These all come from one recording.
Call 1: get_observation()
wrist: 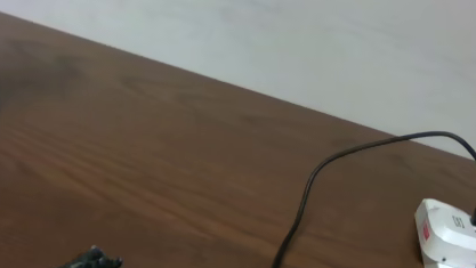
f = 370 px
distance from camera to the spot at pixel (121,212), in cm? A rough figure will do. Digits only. 34
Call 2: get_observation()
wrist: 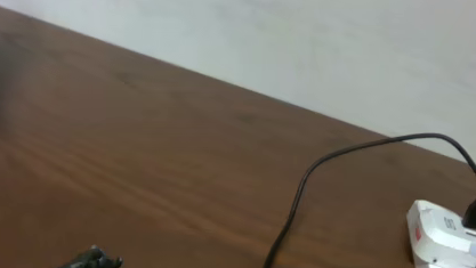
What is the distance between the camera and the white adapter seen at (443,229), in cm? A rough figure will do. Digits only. 30
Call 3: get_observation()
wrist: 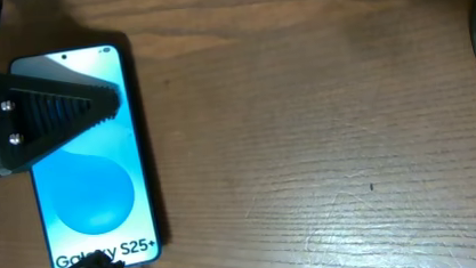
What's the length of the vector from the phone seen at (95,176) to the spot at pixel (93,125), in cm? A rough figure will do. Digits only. 4
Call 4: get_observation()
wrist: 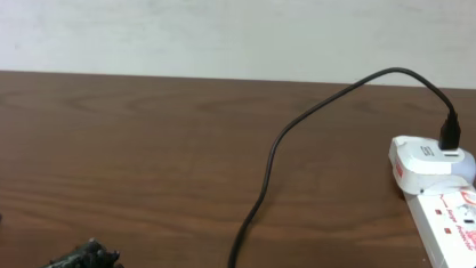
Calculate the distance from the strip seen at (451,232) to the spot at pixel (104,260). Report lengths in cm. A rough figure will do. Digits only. 28
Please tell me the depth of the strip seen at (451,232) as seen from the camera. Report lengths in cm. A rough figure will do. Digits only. 28
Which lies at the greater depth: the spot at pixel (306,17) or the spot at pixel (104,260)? spot at pixel (306,17)
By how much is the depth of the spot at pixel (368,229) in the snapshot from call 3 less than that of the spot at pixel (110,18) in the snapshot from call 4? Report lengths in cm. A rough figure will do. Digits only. 40
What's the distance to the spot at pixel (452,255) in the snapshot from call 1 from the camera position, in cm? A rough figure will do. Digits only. 30
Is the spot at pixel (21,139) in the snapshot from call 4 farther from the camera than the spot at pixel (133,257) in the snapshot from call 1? Yes.
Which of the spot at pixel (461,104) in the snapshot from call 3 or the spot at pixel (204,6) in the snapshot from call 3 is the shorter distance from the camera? spot at pixel (461,104) in the snapshot from call 3
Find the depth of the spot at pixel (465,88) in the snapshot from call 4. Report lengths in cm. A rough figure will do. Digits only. 58
